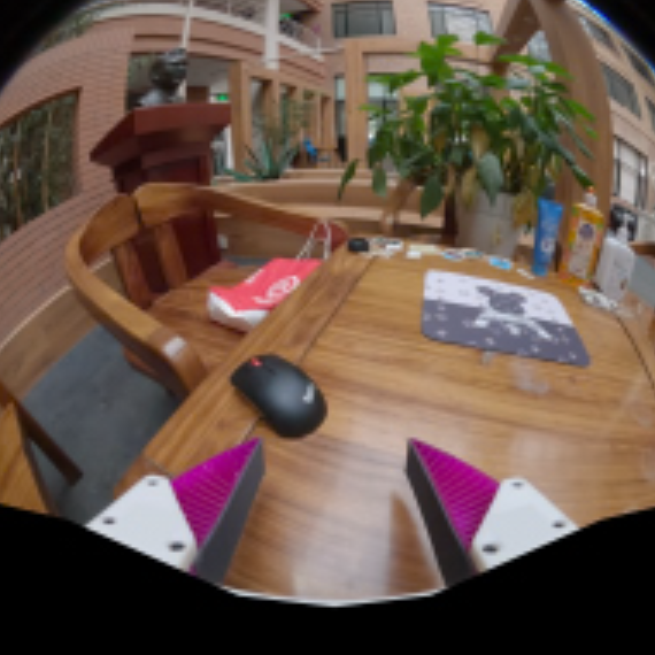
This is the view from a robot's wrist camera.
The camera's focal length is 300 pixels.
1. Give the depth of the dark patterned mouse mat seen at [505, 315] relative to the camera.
about 37.9 centimetres
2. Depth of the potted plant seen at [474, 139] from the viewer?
about 72.7 centimetres
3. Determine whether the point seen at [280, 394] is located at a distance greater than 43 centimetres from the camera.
no
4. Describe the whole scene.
A wooden table holds a computer mouse, a patterned mouse mat, some bottles and a leafy plant in a pot, with two gripper fingers reaching in from the bottom. A wooden chair with a bag on it stands to the left. Behind are a dark bust on a reddish stand, brick walls and the windows of a large building.
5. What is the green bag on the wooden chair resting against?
The bag on the chair is red and white, not green.
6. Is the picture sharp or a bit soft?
The picture is a bit soft and low in resolution, so fine details and small text are hard to make out.
